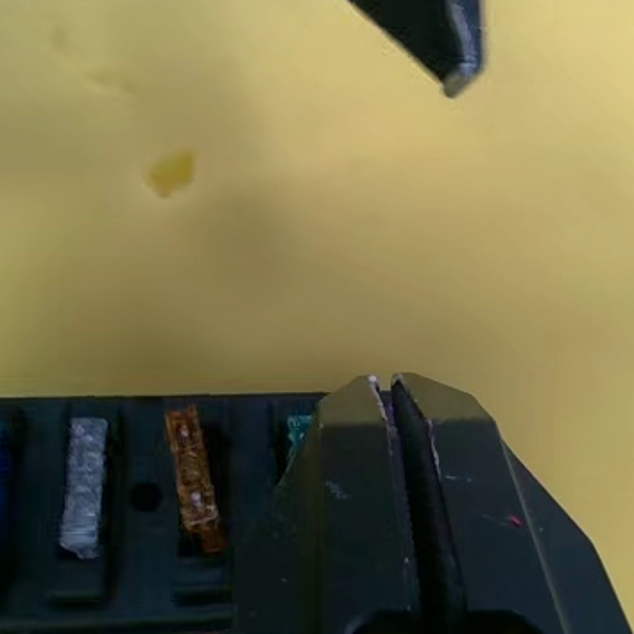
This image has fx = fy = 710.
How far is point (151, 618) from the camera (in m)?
0.100
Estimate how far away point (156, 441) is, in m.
0.110
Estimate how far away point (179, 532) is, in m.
0.104
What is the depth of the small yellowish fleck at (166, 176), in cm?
17.0
